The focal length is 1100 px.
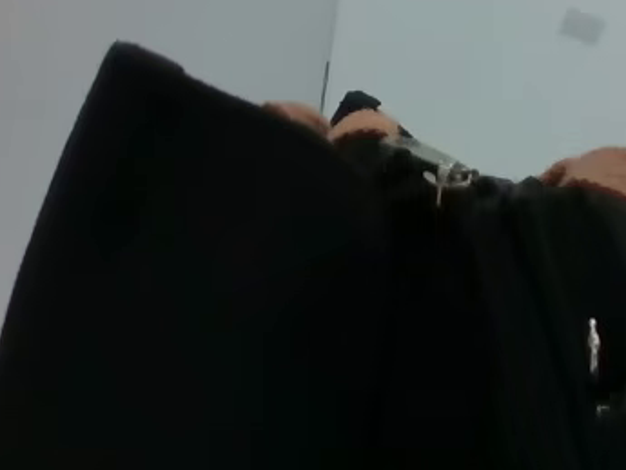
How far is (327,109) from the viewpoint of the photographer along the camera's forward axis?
0.913 meters

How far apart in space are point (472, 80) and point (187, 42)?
245 mm

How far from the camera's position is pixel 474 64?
86.1 cm

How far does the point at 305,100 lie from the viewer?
89.5cm

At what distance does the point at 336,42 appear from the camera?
0.906m

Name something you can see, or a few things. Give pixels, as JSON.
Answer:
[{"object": "bag", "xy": [313, 441]}]

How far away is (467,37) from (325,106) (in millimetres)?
133

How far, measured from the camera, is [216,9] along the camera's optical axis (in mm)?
757

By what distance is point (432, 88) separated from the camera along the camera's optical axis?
876mm

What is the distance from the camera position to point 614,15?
2.672ft

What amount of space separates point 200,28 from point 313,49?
0.160m

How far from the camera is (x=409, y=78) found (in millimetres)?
884

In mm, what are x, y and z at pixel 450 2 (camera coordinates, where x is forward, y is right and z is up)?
(863, 109, 183)

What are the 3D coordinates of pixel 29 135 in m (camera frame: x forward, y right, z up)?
(0.630, -0.160, 0.057)
